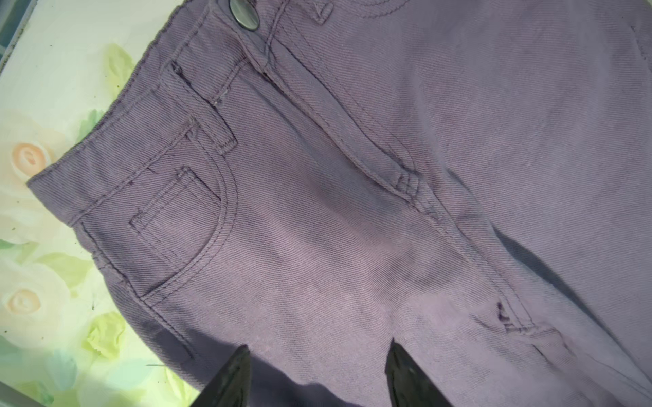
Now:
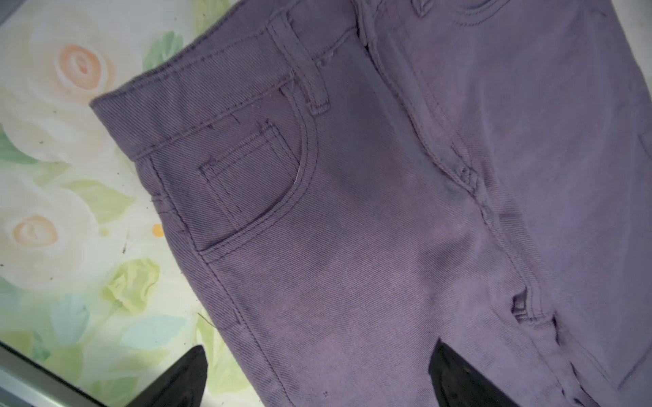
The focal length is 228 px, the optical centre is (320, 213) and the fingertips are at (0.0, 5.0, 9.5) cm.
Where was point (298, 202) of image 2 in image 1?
[226, 240]
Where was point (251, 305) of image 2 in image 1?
[202, 337]
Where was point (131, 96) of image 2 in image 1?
[56, 172]
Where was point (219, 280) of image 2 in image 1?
[165, 320]
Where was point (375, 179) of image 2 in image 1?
[303, 203]
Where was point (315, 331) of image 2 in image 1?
[268, 357]
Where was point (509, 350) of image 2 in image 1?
[506, 361]
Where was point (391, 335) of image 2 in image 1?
[353, 358]
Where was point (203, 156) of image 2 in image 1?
[132, 210]
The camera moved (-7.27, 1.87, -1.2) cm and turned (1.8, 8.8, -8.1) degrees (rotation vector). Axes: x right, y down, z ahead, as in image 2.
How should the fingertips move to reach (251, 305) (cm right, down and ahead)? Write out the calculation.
Same point in image 1: (202, 337)
Lens distortion: small
Corrected for the turn = (202, 337) rotated by (-1.8, -8.8, 8.1) degrees = (131, 338)
Disparity in x = 131 − 251 = -120 px
Pixels from centre = 131 − 320 = -189 px
Depth = (focal length × move right − pixels from centre × move ahead) ÷ disparity = (228 × (-7.27) − (-189) × (-1.2)) ÷ (-120) = (-1657.56 − 226.8) ÷ (-120) = -1884.36 ÷ (-120) = 15.7 cm
Right of the camera ≈ -4.7 cm
Down from the camera ≈ 5.9 cm
From the fingertips = (right, down, depth) − fingertips = (-4.7, 5.9, 15.7) − (0.0, 5.0, 9.5) = (-4.7, 0.9, 6.2) cm
Would the fingertips close on that exact spot? no
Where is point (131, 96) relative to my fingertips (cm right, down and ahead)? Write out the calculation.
Same point in image 1: (56, 172)
Lens distortion: small
Corrected for the turn = (56, 172) rotated by (-1.8, -8.8, 8.1) degrees = (-30, 123)
Disparity in x = -30 − 131 = -161 px
Pixels from centre = -30 − 320 = -350 px
Depth = (focal length × move right − pixels from centre × move ahead) ÷ disparity = (228 × (-7.27) − (-350) × (-1.2)) ÷ (-161) = (-1657.56 − 420) ÷ (-161) = -2077.56 ÷ (-161) = 12.9 cm
Right of the camera ≈ -10.6 cm
Down from the camera ≈ -6.2 cm
From the fingertips = (right, down, depth) − fingertips = (-10.6, -6.2, 12.9) − (0.0, 5.0, 9.5) = (-10.6, -11.2, 3.4) cm
Would the fingertips close on that exact spot? no
